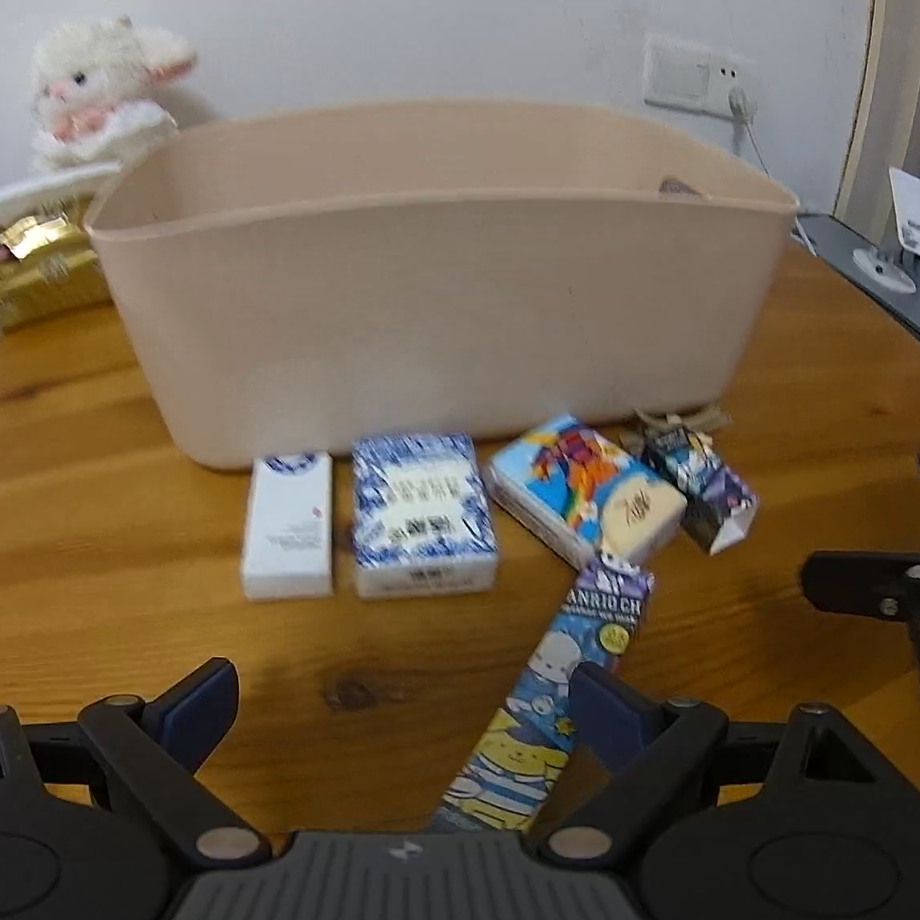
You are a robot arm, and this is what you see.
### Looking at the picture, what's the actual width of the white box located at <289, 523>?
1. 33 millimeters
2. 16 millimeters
1

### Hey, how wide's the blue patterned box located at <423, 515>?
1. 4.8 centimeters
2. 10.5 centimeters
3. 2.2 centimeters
1

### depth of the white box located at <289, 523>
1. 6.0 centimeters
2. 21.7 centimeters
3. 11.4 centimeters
2

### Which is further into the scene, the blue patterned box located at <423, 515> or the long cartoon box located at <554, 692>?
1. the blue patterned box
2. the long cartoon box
1

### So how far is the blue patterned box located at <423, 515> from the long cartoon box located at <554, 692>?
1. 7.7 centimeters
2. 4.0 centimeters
1

